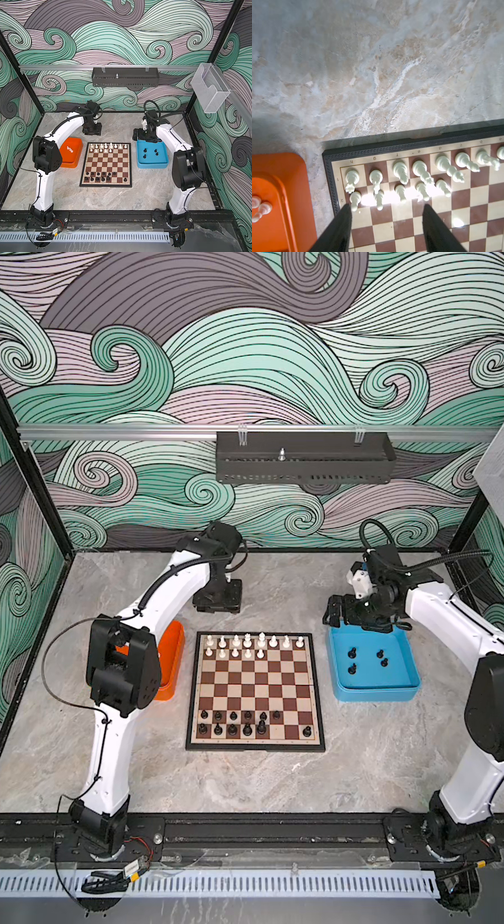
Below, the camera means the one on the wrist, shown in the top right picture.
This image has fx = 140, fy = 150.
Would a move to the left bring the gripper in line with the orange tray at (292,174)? yes
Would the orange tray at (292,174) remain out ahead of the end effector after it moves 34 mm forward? yes
